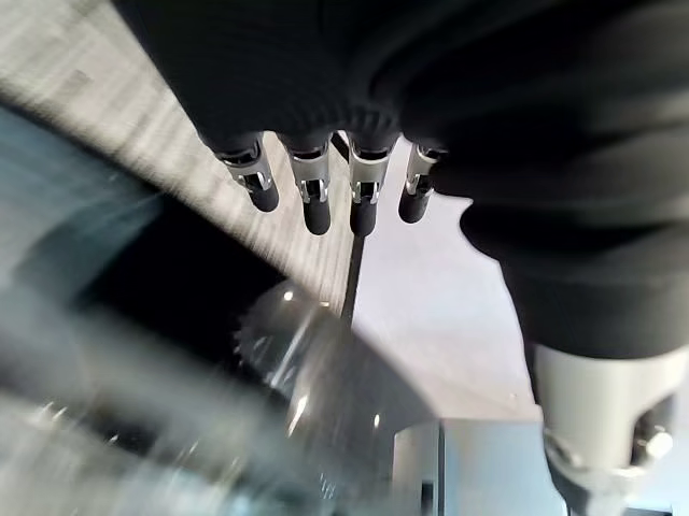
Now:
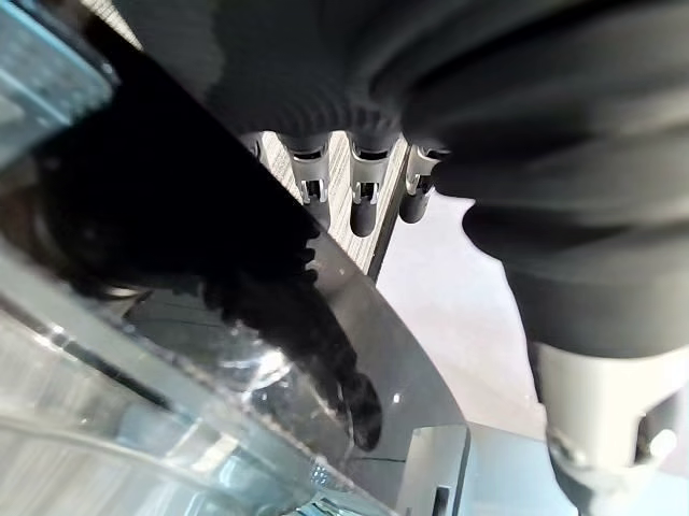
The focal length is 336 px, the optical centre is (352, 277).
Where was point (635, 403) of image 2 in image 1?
on the gripper
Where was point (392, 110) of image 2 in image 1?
on the gripper
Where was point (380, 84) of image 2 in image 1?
on the gripper
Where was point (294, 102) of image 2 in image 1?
on the gripper
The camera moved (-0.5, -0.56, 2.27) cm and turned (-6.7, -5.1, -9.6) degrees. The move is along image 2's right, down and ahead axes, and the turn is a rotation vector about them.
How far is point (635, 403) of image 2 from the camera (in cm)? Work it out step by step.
Same point in image 1: it moves with the camera, so can't triangulate
Estimated depth: about 8.5 cm
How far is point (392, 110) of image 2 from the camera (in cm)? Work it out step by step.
Same point in image 1: it moves with the camera, so can't triangulate
Estimated depth: about 8.3 cm
